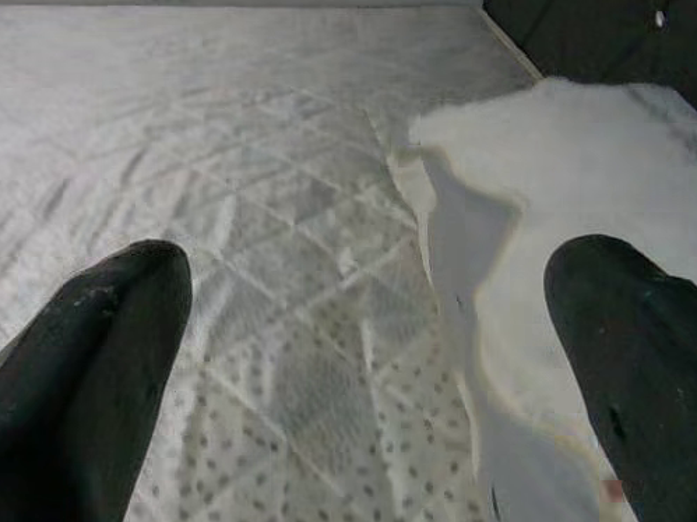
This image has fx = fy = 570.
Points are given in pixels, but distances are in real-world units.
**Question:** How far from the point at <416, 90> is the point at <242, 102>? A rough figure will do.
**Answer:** 0.28 m.

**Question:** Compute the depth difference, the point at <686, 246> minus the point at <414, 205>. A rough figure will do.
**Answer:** -0.23 m.

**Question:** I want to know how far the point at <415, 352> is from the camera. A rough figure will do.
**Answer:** 0.50 m.

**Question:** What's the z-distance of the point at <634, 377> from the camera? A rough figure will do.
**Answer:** 0.08 m.

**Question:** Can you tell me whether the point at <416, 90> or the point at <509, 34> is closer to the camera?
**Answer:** The point at <416, 90>.

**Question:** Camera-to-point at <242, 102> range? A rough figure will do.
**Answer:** 0.86 m.

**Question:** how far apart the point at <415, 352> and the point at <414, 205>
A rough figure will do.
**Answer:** 0.15 m.

